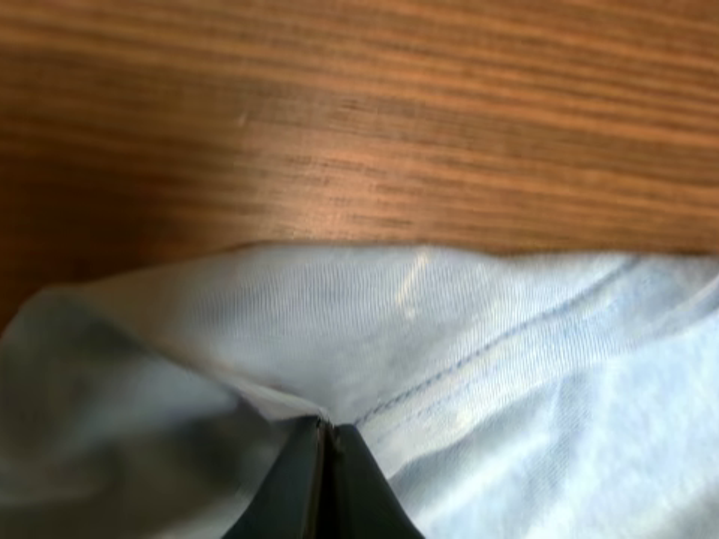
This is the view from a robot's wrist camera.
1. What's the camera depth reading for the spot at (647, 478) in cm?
14.0
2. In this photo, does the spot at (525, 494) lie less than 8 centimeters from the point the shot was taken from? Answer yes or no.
No.
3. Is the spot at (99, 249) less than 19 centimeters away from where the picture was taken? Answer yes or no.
Yes.
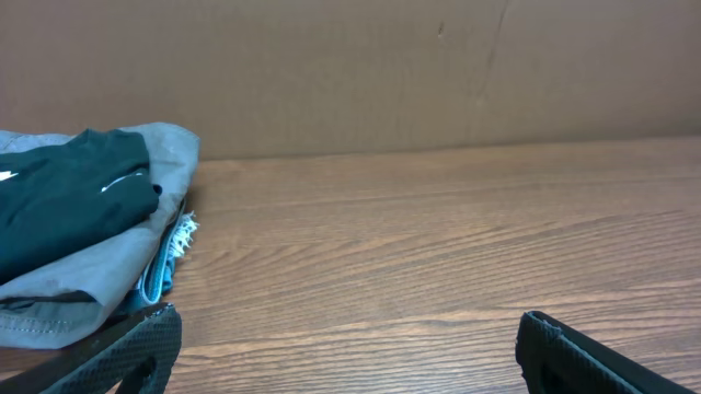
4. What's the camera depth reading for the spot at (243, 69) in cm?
52.5
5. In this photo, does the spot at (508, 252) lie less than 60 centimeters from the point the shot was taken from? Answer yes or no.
Yes.
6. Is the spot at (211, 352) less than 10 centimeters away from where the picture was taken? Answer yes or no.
No.
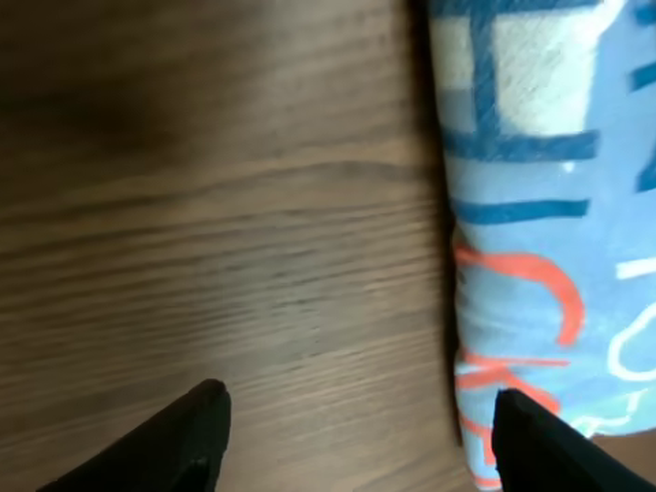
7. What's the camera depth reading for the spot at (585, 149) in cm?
10.8
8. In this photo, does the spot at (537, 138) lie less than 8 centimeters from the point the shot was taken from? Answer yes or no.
No.
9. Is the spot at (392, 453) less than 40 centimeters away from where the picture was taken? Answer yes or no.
Yes.
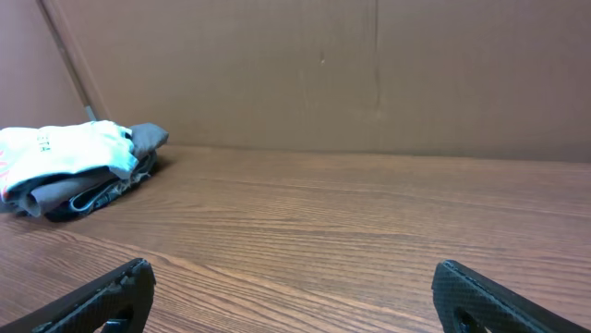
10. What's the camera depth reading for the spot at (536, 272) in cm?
30.9
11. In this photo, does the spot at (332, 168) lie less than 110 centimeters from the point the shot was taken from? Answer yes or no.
Yes.
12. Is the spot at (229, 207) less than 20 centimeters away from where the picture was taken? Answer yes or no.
No.
